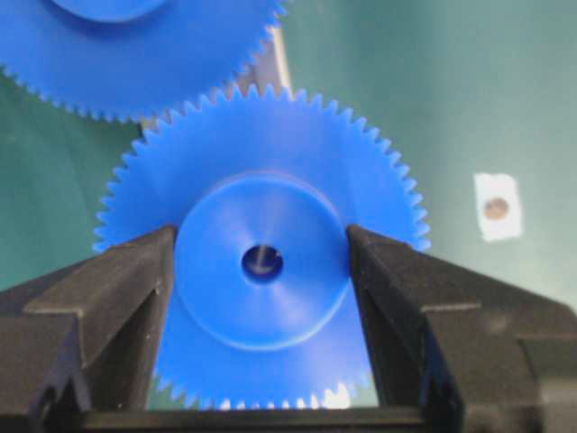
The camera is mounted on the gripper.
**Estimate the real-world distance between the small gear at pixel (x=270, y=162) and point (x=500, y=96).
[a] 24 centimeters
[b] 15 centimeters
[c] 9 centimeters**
[b] 15 centimeters

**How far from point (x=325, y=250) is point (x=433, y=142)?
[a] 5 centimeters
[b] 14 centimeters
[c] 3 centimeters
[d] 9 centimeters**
[b] 14 centimeters

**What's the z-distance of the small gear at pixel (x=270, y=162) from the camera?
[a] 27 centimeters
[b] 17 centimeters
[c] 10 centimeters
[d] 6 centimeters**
[b] 17 centimeters

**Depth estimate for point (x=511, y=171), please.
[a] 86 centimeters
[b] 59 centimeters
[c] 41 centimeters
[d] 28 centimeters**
[d] 28 centimeters

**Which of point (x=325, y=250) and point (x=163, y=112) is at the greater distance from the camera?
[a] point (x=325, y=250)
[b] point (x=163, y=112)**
[b] point (x=163, y=112)

